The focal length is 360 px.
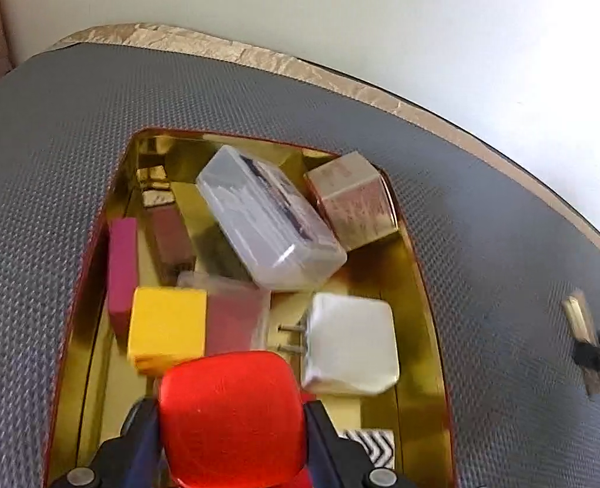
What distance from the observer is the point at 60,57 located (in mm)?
391

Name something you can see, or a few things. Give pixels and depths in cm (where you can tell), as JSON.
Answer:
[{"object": "clear plastic box", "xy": [267, 217]}, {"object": "lighter", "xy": [582, 317]}, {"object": "red rounded block", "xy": [238, 434], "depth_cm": 9.4}, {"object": "yellow cube", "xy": [167, 328], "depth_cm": 13.6}, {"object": "gold box", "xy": [352, 199], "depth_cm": 23.1}, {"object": "white plug charger", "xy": [352, 346], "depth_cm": 18.8}]

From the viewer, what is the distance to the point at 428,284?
28.1cm

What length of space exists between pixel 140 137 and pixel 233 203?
0.272 feet

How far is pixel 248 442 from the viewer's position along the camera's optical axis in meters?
0.093

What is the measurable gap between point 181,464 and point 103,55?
0.523 m

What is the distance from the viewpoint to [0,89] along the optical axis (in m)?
0.320

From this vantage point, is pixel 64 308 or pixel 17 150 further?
pixel 17 150

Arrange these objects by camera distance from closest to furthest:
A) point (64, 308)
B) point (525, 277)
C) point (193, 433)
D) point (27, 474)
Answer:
point (193, 433) < point (27, 474) < point (64, 308) < point (525, 277)

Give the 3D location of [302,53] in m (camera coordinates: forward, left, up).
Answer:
(0.528, -0.018, 0.311)

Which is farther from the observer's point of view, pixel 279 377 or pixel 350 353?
pixel 350 353

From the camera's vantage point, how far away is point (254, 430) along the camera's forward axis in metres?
0.095

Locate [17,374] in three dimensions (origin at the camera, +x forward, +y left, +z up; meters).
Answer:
(0.147, 0.158, -0.069)

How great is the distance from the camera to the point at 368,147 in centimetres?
38.4

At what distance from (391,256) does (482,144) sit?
1.241 ft

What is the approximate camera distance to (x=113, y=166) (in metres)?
0.267

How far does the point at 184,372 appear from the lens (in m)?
0.102

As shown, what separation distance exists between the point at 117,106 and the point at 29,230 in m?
0.179
